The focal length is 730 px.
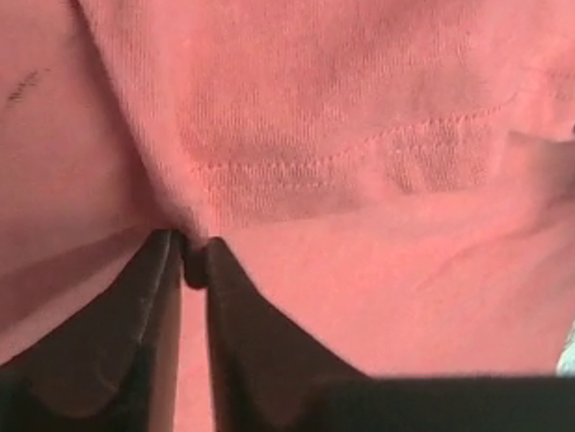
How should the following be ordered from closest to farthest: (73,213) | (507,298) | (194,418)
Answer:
(73,213) < (194,418) < (507,298)

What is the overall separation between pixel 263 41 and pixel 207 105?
0.055ft

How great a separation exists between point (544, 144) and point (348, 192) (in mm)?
109

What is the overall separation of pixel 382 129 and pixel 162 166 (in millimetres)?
51

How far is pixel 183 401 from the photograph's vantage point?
18.7cm

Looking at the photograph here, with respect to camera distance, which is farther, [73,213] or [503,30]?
[503,30]

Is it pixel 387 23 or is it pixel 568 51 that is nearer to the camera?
pixel 387 23

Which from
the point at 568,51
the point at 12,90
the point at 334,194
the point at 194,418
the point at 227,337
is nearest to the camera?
the point at 227,337

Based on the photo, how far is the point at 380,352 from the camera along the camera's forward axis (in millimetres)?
239

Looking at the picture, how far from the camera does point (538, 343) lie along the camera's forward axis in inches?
12.39

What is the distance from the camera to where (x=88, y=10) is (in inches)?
4.58

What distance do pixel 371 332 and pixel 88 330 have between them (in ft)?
0.49

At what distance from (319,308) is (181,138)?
0.08 metres

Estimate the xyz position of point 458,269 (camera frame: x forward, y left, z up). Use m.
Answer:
(0.249, -0.055, -0.017)

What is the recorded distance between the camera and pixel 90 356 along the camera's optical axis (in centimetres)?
8.3

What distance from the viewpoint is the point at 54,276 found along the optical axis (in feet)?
0.47

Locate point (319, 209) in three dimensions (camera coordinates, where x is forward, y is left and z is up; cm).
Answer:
(16.5, -0.7, 0.2)

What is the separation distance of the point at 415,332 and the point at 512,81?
10.0cm

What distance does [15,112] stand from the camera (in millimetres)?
120

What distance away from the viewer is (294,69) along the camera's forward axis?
0.478 feet

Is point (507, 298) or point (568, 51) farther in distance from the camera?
point (507, 298)

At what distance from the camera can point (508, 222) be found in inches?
10.06

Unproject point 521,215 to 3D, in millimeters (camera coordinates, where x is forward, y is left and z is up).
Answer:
(259, -79, 1)
